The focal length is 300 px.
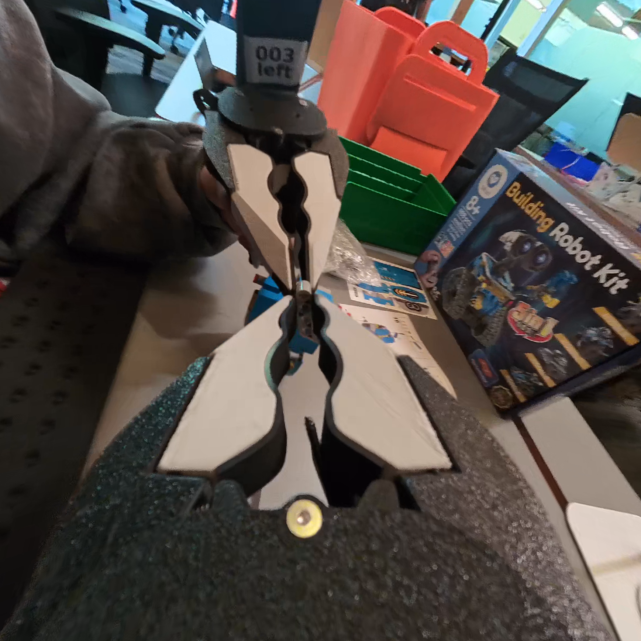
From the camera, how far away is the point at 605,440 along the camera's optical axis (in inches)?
66.96

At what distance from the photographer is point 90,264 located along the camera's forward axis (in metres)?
0.290

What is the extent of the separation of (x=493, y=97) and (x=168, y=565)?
868 mm

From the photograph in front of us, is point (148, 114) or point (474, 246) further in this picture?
point (148, 114)

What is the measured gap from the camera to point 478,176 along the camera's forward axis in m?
0.485

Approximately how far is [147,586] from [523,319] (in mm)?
466

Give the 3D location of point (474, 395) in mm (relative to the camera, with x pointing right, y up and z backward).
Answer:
(219, -109, -433)

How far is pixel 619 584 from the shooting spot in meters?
0.324

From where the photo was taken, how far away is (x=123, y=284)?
0.962 feet

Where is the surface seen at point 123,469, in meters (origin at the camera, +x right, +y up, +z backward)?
(-0.042, -0.032, -0.060)

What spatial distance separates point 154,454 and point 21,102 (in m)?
0.341

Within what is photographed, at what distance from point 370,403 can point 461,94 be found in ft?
2.517

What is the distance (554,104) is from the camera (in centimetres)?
102.8

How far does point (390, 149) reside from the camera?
67.6 cm

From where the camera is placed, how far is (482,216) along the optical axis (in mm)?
470

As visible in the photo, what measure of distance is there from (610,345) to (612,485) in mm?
254

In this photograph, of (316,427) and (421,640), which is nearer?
(421,640)

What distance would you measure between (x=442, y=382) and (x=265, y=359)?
0.358m

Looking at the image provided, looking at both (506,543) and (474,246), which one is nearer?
(506,543)

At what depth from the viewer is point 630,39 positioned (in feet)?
11.878

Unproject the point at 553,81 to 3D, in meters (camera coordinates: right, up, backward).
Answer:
(0.771, 0.792, -1.051)

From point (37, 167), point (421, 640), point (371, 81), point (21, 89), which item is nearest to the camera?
point (421, 640)

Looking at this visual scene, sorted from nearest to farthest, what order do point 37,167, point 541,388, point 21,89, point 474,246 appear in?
point 21,89
point 37,167
point 541,388
point 474,246
